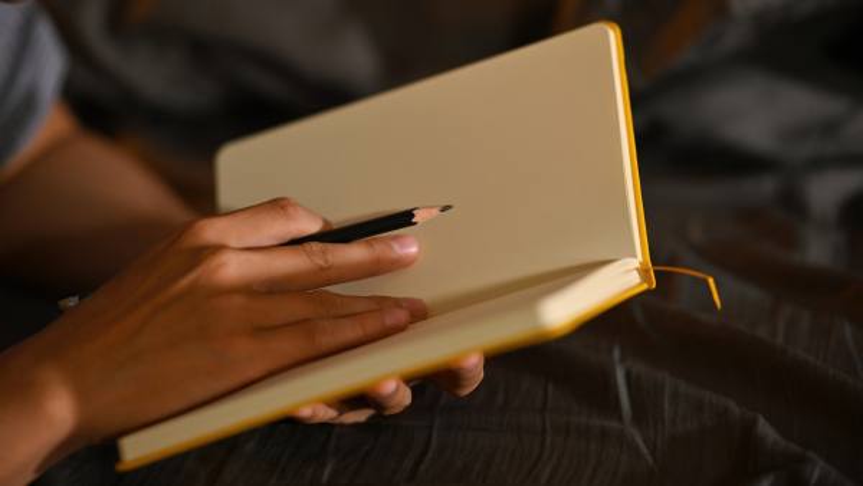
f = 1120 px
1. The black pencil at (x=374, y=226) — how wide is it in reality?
0.7 centimeters.
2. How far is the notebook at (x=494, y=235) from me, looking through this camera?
42.9 centimeters.
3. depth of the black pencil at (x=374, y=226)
44.9 centimeters.
